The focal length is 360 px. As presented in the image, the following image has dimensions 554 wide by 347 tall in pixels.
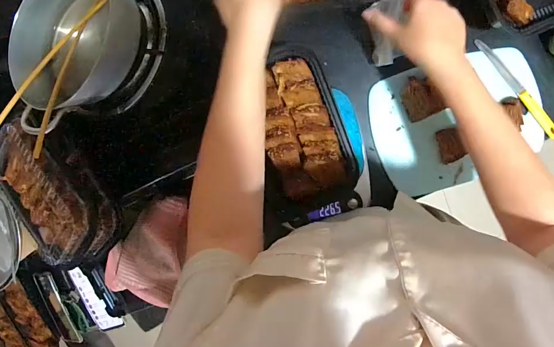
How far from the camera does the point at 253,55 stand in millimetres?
372

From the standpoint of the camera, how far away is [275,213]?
22.18 inches

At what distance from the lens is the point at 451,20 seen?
0.357 m

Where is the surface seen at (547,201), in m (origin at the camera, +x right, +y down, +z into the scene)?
(0.270, 0.030, 0.290)

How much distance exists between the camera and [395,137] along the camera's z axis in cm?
51.3

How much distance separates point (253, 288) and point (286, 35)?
0.378 metres

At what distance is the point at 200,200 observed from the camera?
37.1cm

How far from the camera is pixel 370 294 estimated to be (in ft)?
0.755

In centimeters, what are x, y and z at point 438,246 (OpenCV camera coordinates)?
(12.6, 5.9, 26.2)

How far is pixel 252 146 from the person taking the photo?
0.379 meters

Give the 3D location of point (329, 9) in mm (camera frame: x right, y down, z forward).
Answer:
(67, -238, 486)

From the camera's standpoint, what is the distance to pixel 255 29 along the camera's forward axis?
0.372 meters

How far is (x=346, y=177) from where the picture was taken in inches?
18.99

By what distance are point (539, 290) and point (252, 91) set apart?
32.1 centimetres
